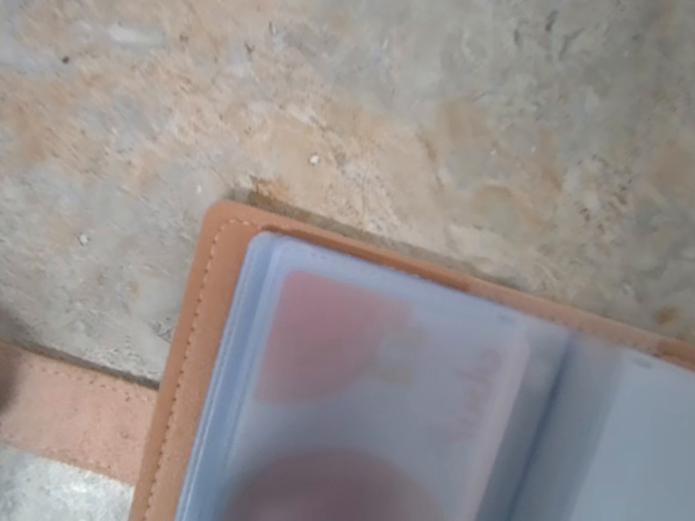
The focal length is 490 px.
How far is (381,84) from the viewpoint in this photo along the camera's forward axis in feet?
0.362

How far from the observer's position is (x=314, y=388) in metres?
0.095

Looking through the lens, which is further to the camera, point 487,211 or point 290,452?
point 487,211

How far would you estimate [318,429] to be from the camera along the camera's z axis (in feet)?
0.311

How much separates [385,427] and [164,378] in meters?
0.050

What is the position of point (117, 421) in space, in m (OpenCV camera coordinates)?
(-0.053, 0.034, 0.104)

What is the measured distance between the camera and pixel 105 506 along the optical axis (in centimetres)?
10.5

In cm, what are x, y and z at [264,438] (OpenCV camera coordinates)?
(-1.7, 3.3, 9.4)

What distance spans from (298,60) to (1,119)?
0.215 ft

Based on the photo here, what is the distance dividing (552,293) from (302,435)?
2.54 inches

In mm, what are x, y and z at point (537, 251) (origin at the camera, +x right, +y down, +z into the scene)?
(42, -1, 116)

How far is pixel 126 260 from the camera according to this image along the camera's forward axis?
104mm

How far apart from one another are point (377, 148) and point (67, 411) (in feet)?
0.291

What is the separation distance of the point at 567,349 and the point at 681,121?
0.174ft

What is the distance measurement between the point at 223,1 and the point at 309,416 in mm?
83

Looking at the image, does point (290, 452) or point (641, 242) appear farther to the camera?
point (641, 242)

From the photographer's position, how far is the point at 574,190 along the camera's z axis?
0.116 m

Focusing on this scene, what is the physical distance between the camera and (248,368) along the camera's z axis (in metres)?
0.095

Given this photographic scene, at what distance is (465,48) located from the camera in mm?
112

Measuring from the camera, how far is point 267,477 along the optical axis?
94 mm
